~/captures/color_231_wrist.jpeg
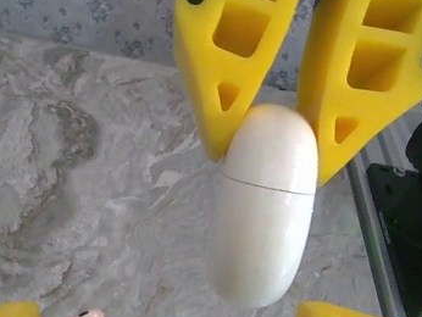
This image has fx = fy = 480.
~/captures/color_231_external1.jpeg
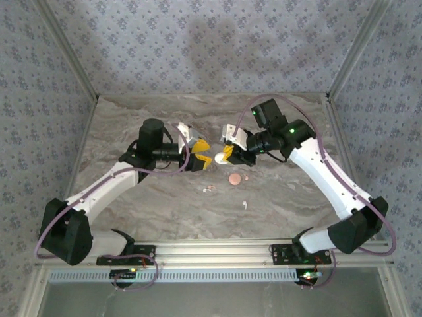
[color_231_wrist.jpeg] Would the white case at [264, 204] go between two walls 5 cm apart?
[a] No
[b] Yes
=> [b] Yes
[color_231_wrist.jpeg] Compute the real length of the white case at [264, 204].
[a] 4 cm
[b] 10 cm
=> [a] 4 cm
